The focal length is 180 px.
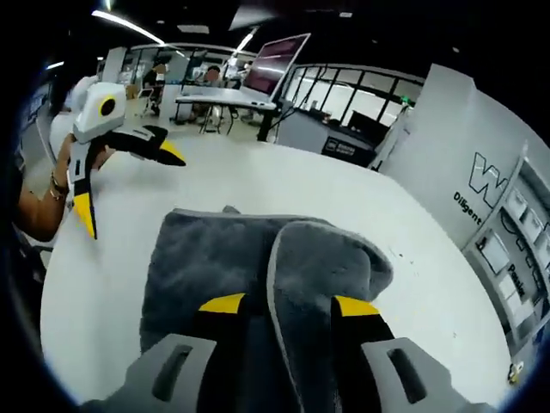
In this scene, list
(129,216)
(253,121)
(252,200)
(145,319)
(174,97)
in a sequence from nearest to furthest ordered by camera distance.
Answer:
(145,319), (129,216), (252,200), (174,97), (253,121)

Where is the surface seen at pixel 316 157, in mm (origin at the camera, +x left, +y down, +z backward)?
(-111, -205, -620)

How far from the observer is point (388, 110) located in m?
2.79

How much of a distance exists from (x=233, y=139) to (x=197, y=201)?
324 millimetres

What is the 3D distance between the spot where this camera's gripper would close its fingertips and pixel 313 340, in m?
0.05

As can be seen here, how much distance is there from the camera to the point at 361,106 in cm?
333.7

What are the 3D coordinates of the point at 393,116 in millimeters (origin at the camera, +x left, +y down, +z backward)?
(-2103, -1912, -2714)

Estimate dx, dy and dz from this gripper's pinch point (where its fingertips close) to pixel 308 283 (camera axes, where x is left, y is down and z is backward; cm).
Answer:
(-1.1, 0.9, -3.3)

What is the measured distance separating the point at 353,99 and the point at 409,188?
276.2 centimetres

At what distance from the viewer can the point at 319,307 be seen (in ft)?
0.47

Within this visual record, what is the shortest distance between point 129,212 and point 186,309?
6.47 inches

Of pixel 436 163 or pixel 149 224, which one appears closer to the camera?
pixel 149 224

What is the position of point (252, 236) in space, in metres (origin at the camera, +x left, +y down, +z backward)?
(0.038, 0.025, -0.204)

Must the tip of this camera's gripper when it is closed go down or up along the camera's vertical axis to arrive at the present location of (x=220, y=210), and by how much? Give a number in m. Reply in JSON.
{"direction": "up", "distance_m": 0.061}

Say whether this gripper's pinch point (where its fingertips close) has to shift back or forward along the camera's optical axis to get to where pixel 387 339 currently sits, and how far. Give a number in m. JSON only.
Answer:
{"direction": "back", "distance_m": 0.070}

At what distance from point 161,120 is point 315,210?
380.3 cm

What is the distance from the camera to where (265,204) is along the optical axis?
29.6cm

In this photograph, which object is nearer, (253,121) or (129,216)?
(129,216)

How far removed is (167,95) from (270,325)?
3.99 metres

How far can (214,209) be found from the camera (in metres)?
0.24

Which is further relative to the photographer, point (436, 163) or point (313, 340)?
point (436, 163)

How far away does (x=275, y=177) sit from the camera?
1.259ft

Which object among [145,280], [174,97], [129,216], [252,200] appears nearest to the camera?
[145,280]

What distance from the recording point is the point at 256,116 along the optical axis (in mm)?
3934

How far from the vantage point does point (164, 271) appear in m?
0.14

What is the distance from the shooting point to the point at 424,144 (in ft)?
5.90

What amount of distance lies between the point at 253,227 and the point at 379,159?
2.47 meters
